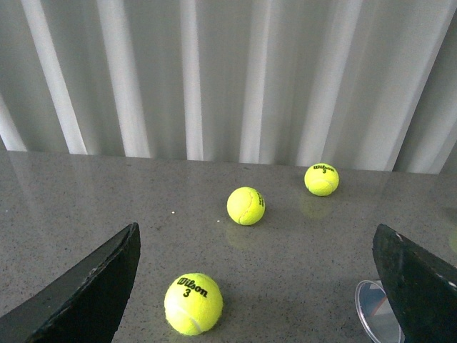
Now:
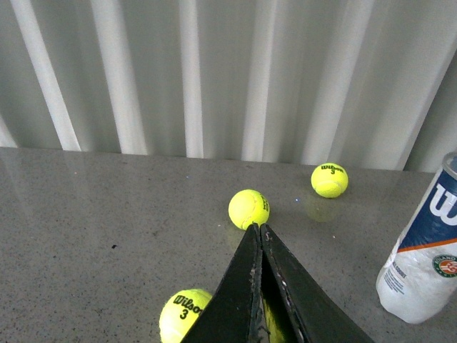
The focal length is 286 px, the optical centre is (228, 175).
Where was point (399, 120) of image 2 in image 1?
[387, 123]
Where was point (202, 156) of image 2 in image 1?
[202, 159]
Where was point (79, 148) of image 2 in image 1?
[85, 152]
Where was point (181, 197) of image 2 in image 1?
[182, 196]
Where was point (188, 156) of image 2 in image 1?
[189, 158]
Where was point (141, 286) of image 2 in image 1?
[147, 274]
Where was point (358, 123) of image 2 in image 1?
[349, 127]
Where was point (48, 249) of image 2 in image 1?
[60, 242]
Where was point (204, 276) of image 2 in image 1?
[204, 266]
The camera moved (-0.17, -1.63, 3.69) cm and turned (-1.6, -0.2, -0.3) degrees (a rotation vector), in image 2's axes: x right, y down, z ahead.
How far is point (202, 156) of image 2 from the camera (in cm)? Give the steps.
Match in image 1: (202, 159)
Lens distortion: small
Without the rotation = (202, 159) rotated by (1.6, 0.2, 0.3) degrees = (203, 151)
Parallax in y = 151 - 156 = -5 px, too small to triangulate
Estimated depth ≈ 67.4 cm
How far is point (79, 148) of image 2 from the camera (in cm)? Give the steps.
Match in image 1: (85, 152)
Lens distortion: small
Without the rotation = (85, 152) rotated by (1.6, 0.2, 0.3) degrees = (86, 143)
Parallax in x = 86 - 79 = 7 px, too small to triangulate
Estimated depth ≈ 66.6 cm
